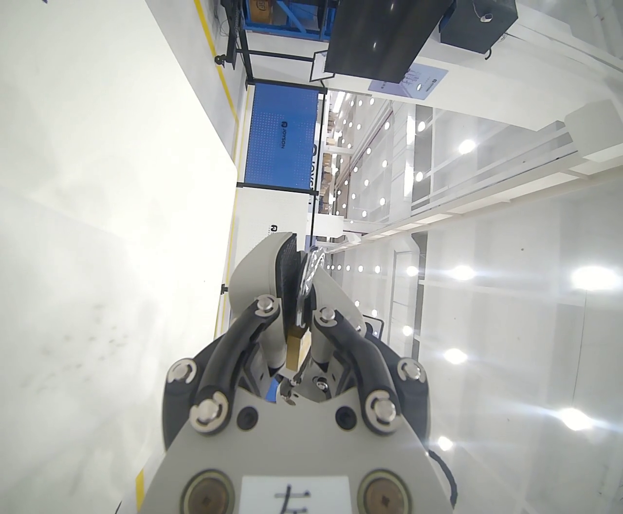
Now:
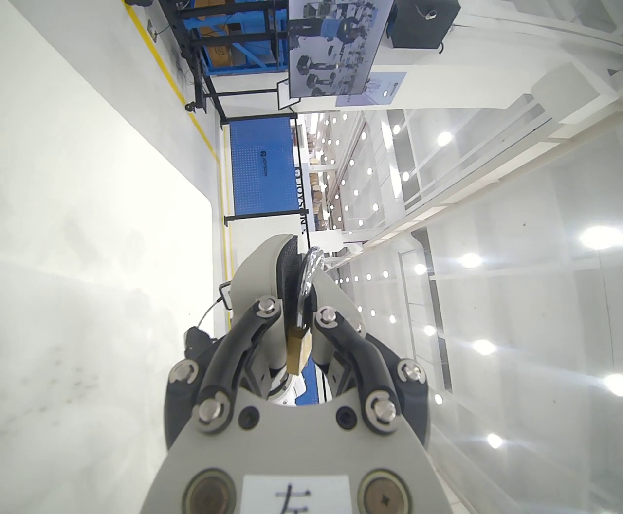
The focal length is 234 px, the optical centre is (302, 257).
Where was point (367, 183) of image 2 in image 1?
[379, 175]
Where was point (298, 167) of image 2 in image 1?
[316, 145]
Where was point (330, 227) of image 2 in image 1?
[333, 211]
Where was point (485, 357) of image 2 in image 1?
[453, 366]
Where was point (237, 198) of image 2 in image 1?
[249, 165]
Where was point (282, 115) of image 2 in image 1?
[311, 87]
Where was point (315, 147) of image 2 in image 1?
[334, 126]
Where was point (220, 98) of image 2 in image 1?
[251, 56]
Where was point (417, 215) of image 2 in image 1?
[421, 218]
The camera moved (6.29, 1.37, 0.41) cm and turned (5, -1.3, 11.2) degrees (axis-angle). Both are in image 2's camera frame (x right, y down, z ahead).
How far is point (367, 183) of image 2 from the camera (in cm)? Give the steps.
Match in image 1: (379, 175)
Lens distortion: small
Without the rotation = (379, 175) rotated by (-5, 1.3, -11.2) degrees = (367, 183)
Shift in x = 367 − 367 = 0 px, too small to triangulate
Estimated depth ≈ 943.8 cm
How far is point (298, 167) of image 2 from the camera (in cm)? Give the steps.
Match in image 1: (316, 145)
Lens distortion: small
Without the rotation = (316, 145) rotated by (-5, 1.3, -11.2) degrees = (301, 168)
Shift in x = 301 − 298 = 3 px, too small to triangulate
Estimated depth ≈ 326.5 cm
